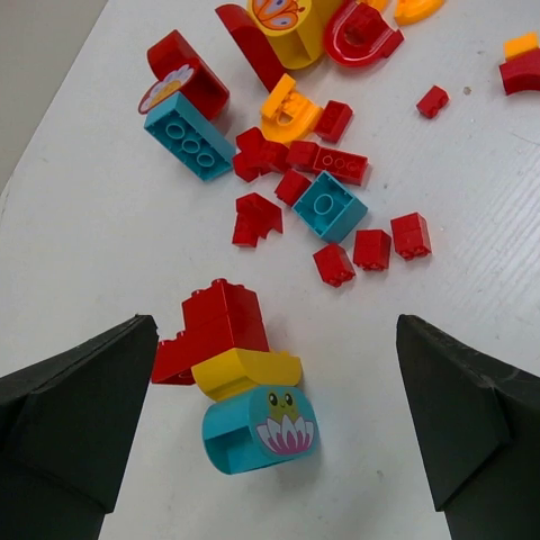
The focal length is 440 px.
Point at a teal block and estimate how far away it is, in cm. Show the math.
Position in the image: (172, 123)
Endpoints: (158, 105), (224, 171)
Size in pixels = √((224 - 158)² + (171 - 105)²) = 93 px
Actual size ≈ 6.6 cm
Depth = focal length × actual size / size in pixels = 440 × 6.6 / 93 = 31.2 cm
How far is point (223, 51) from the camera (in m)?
0.39
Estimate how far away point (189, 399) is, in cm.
31.4
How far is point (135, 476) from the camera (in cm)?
32.6
